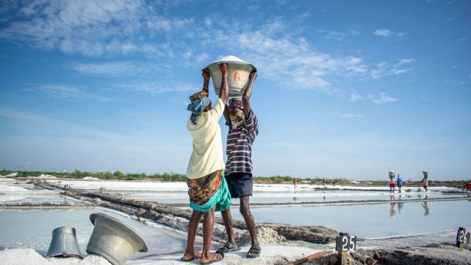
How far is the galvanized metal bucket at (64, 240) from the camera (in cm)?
304.3
